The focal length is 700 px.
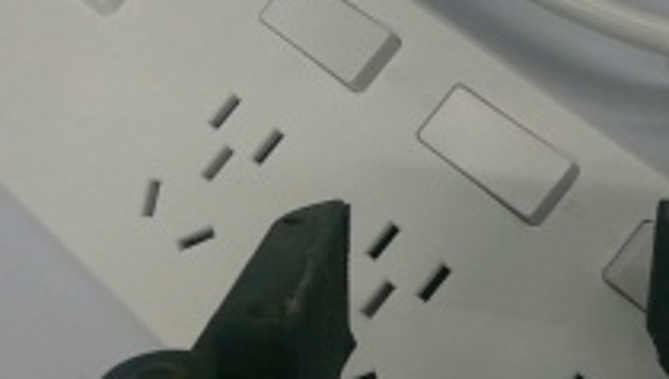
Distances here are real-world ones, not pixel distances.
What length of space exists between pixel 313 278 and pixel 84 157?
0.093 metres

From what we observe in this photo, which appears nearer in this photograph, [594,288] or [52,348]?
[594,288]

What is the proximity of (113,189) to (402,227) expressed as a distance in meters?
0.063

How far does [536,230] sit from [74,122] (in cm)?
10.1

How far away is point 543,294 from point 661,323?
2.4cm

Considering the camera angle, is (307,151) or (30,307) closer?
(307,151)

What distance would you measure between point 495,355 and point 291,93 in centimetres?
6.6

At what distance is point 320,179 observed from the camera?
138 millimetres

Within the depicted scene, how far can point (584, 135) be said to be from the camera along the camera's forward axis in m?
0.124

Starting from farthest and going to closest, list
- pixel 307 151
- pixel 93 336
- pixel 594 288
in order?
pixel 93 336 > pixel 307 151 > pixel 594 288

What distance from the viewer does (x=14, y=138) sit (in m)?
0.163

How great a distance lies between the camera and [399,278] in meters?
0.129

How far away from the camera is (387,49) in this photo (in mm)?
138

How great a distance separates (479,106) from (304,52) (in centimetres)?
3.9

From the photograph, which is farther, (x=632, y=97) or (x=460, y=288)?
(x=632, y=97)

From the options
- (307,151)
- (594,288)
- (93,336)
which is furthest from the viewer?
(93,336)

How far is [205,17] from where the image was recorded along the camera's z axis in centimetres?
15.5

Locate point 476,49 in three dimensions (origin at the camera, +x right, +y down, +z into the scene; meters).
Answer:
(0.028, -0.028, 0.135)

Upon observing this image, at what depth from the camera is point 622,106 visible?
0.145 meters

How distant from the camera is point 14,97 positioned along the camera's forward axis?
165mm

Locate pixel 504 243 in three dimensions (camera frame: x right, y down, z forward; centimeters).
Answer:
(3.1, 1.0, 12.4)

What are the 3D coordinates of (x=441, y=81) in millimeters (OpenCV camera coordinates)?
(21, -21, 135)

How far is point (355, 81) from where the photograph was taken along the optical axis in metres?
0.138
